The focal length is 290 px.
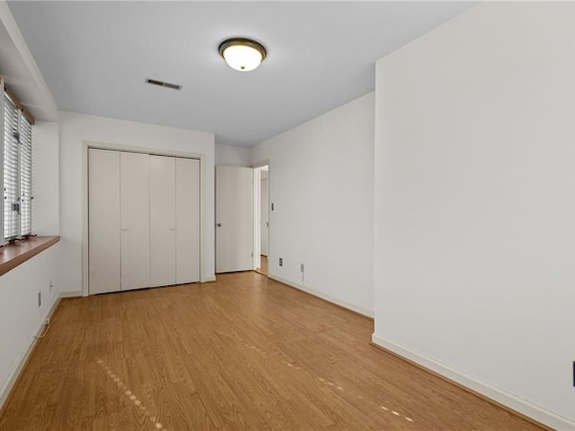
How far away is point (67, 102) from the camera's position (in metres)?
3.37

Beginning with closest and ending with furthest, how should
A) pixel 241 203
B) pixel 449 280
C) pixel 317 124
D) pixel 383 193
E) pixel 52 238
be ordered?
pixel 449 280
pixel 383 193
pixel 52 238
pixel 317 124
pixel 241 203

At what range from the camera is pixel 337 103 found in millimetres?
3517

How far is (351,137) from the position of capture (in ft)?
11.3

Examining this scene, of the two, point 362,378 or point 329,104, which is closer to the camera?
point 362,378

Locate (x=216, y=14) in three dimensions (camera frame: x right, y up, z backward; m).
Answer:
(-0.47, 1.32, -1.90)

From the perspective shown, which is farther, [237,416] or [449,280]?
[449,280]

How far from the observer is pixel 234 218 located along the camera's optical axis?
5473mm

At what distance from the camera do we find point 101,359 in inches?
87.5

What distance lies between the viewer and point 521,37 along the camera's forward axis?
171cm

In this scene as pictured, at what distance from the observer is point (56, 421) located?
5.13 feet

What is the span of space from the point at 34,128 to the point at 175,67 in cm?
225

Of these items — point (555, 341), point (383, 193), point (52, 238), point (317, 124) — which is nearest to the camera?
point (555, 341)

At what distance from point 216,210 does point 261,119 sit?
79.0 inches

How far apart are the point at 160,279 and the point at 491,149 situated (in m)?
4.36

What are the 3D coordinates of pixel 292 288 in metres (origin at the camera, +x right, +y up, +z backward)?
(0.06, -1.13, -4.45)

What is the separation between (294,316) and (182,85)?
275 cm

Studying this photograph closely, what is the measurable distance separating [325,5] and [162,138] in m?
3.31

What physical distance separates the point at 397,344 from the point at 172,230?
3.53 metres

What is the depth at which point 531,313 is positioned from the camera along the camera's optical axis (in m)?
1.66

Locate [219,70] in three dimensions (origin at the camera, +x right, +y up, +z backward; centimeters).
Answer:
(-63, 134, -265)

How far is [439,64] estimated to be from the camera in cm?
210

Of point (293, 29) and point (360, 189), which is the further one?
point (360, 189)
